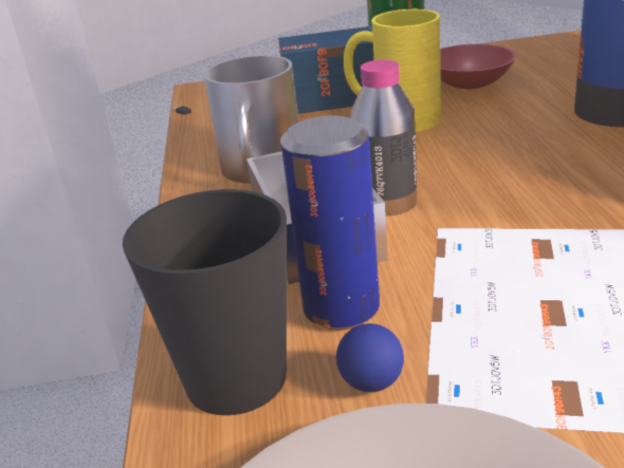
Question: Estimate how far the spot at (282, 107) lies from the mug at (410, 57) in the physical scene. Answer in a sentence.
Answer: Between the mug at (410, 57) and the spot at (282, 107), the distance is 5.8 in.

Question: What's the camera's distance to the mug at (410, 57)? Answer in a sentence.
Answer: The range from the camera to the mug at (410, 57) is 27.8 in.

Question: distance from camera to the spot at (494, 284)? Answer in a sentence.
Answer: The depth of the spot at (494, 284) is 19.7 in.

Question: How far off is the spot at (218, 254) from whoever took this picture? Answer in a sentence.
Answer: The distance between the lens and the spot at (218, 254) is 17.3 in.

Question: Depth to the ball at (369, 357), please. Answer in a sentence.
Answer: In camera coordinates, the ball at (369, 357) has a depth of 15.7 in.

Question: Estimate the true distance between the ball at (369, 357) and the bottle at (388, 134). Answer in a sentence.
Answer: The distance of the ball at (369, 357) from the bottle at (388, 134) is about 8.7 in.

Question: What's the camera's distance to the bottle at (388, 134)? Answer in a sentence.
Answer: The scene depth at the bottle at (388, 134) is 22.1 in.

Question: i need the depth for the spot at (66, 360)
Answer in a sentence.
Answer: The camera's distance to the spot at (66, 360) comes out to 66.6 in.

